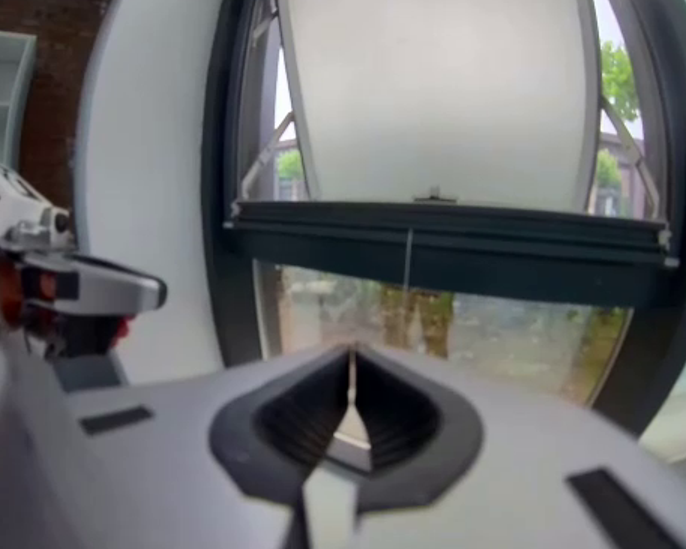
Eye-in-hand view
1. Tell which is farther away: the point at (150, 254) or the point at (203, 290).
The point at (203, 290).
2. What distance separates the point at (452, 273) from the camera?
Around 30.7 cm.
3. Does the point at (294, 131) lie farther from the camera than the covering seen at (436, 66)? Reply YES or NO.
YES.
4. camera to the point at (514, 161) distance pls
Around 43.0 cm.
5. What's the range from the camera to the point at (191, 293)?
Around 48.9 cm.
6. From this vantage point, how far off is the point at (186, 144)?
Around 38.8 cm.
